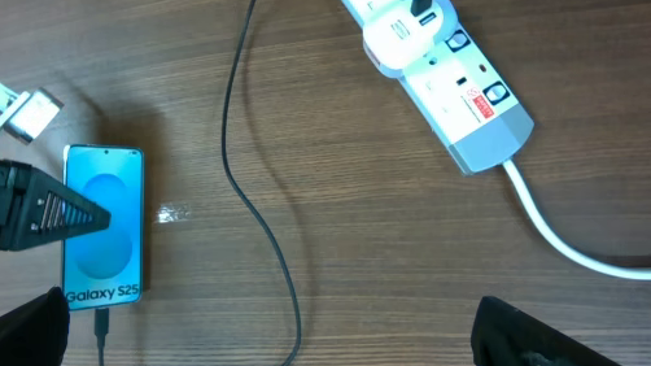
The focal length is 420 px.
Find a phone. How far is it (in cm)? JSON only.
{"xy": [103, 168], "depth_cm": 37.9}
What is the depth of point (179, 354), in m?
0.393
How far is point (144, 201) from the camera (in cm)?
41.4
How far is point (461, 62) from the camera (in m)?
0.347
